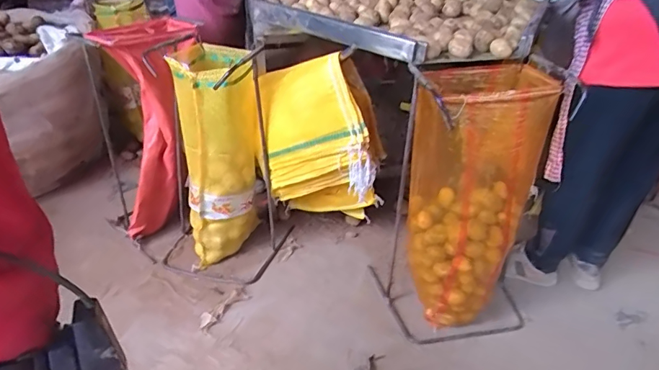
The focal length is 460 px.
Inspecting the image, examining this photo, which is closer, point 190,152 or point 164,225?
point 190,152

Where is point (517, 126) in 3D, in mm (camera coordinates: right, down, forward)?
(436, -137, 1072)

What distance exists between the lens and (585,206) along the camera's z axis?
140.2 cm

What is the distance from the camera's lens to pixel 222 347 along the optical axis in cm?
131.0

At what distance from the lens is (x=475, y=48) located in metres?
1.201

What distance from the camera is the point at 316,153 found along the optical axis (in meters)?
1.390

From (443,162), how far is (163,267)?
3.351ft

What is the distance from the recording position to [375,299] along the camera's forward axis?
142.5cm

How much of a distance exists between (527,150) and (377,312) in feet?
2.073

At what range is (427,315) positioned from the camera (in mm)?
1384

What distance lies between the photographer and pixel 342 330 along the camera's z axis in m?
1.336

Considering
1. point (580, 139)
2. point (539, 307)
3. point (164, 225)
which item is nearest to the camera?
point (580, 139)

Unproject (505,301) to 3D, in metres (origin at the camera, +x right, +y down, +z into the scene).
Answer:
(0.534, 0.355, 1.405)

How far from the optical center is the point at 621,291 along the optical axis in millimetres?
1476

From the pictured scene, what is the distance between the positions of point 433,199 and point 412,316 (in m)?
0.389

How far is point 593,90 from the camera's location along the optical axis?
1054 mm

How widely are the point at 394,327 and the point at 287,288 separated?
1.198 feet

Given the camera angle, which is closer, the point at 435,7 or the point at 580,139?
the point at 580,139

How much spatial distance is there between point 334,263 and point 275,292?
22.5 cm

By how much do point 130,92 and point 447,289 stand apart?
1757mm

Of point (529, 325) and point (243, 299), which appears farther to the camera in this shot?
point (243, 299)

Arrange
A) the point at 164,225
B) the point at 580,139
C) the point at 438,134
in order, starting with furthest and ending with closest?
1. the point at 164,225
2. the point at 580,139
3. the point at 438,134

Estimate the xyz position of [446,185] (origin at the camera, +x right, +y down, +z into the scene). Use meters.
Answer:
(0.314, 0.001, 1.238)
